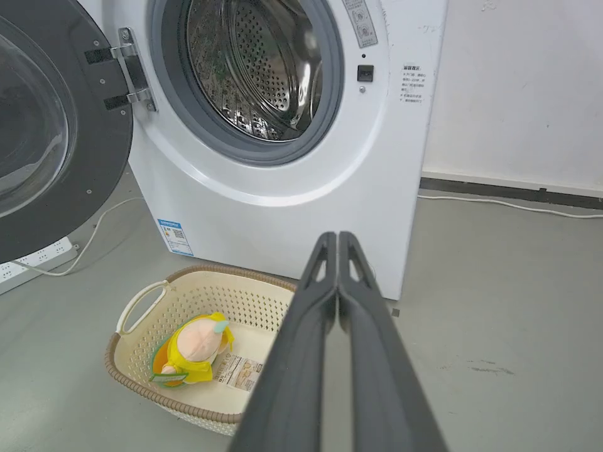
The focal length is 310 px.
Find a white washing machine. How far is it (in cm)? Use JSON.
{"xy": [266, 93], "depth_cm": 83.9}
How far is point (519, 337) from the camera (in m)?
0.624
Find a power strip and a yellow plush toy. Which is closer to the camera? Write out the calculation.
Power strip: at (9, 275), depth ≈ 77.9 cm
Yellow plush toy: at (198, 341), depth ≈ 48.5 cm
Depths: 48.5 < 77.9
Closer to the camera: yellow plush toy
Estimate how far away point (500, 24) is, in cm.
76.4
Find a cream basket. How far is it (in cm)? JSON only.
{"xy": [204, 289], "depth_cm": 61.9}
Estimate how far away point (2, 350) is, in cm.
63.2
